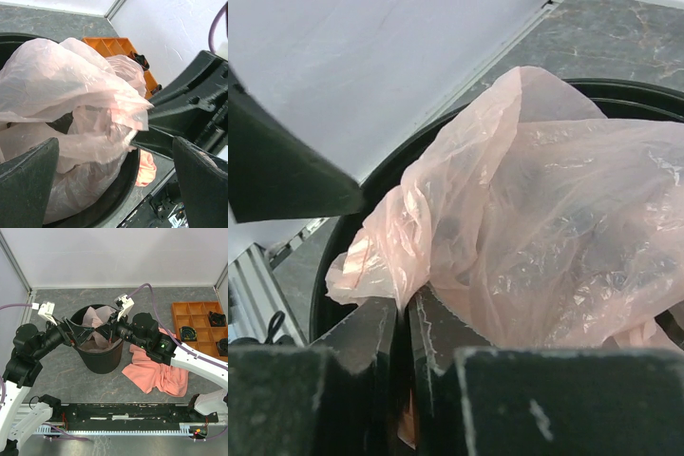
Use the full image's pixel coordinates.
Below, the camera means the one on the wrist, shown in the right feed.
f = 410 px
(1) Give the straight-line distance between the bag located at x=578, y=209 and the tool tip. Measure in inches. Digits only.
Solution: 2.8
